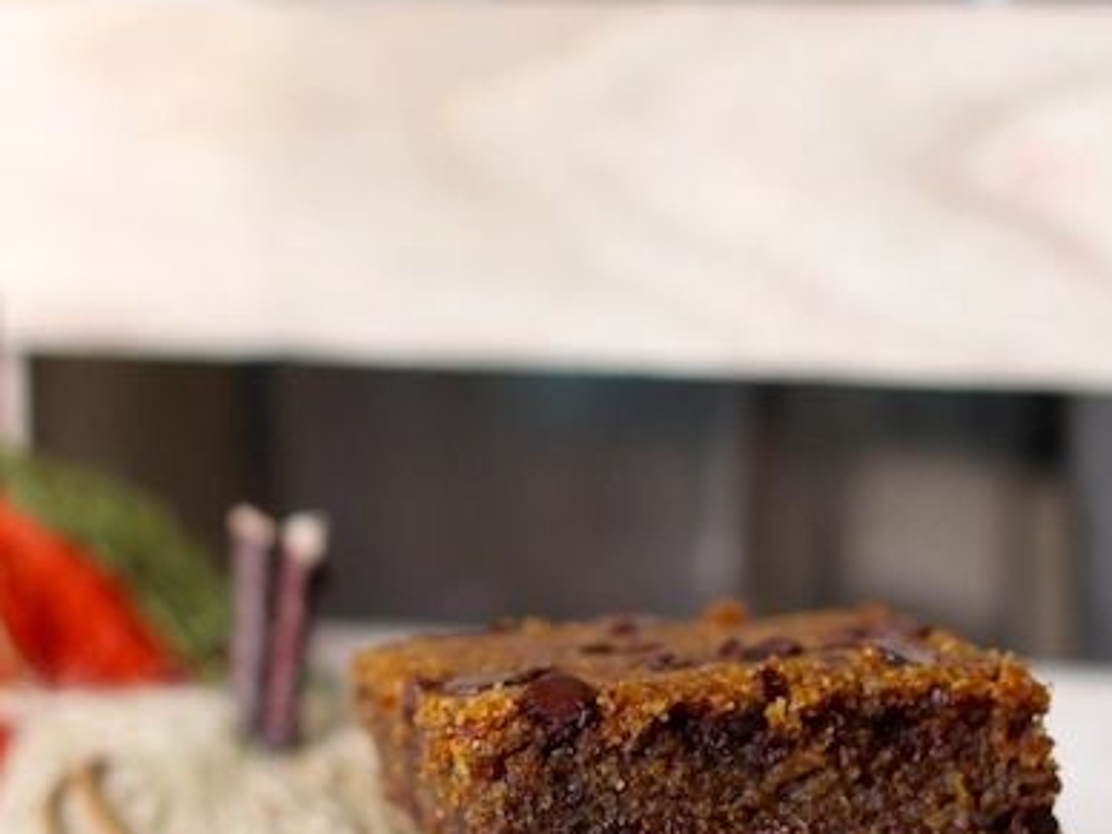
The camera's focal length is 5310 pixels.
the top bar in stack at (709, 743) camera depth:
46.7 centimetres.
